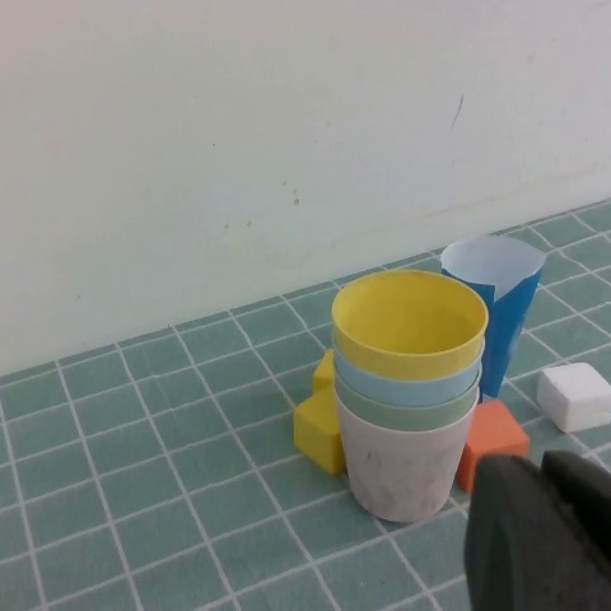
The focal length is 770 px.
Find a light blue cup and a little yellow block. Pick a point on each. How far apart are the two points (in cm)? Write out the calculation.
Light blue cup: at (404, 393), depth: about 39.6 cm
Little yellow block: at (316, 423), depth: about 49.7 cm
Gap in the image plane: about 4.5 cm
Depth gap = 49.7 - 39.6 = 10.1 cm
Straight-line distance = sqrt(gap in the image plane^2 + depth gap^2) = sqrt(4.5^2 + 10.1^2) = 11.1 cm
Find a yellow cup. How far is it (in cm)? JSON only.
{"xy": [404, 323], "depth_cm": 45.4}
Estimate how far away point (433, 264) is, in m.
0.722
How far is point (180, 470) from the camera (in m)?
0.524
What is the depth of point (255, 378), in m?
0.600
